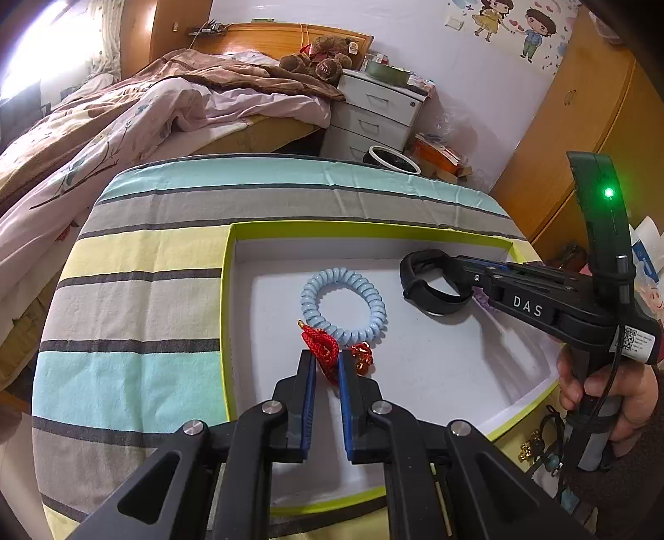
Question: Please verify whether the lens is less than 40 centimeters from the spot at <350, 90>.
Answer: No

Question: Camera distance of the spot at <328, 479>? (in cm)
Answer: The spot at <328, 479> sits about 9.3 centimeters away.

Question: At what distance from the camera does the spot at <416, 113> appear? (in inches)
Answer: It's roughly 37.6 inches from the lens.

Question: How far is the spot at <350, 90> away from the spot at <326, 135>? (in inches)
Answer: About 10.8 inches, straight-line.

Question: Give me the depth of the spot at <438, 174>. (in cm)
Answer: It's about 128.9 centimeters away.

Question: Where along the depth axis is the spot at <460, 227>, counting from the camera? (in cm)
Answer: 28.3 centimeters from the camera.

